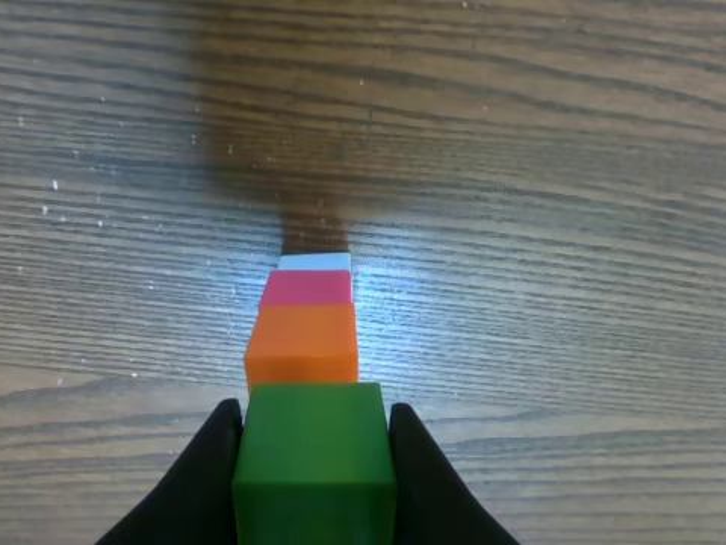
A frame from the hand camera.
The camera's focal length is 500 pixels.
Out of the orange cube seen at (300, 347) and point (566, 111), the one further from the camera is point (566, 111).
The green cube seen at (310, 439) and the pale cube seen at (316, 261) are ten centimetres apart.
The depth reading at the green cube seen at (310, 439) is eight centimetres.
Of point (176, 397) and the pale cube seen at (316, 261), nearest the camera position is the pale cube seen at (316, 261).
